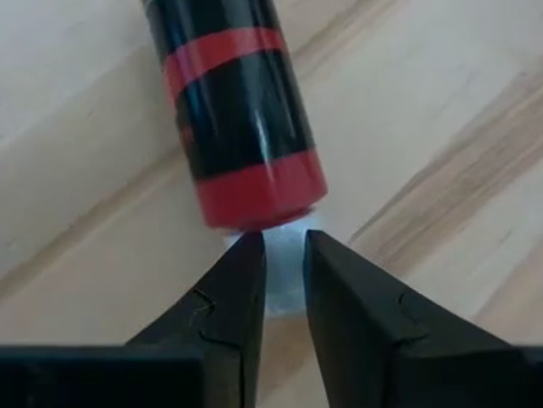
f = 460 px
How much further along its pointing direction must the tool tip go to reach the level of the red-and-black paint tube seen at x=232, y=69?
1.4 cm
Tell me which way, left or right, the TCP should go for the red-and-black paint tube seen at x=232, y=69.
left
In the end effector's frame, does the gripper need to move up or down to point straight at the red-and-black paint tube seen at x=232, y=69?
up
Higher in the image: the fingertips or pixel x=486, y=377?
the fingertips
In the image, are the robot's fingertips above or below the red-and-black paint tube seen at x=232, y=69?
below
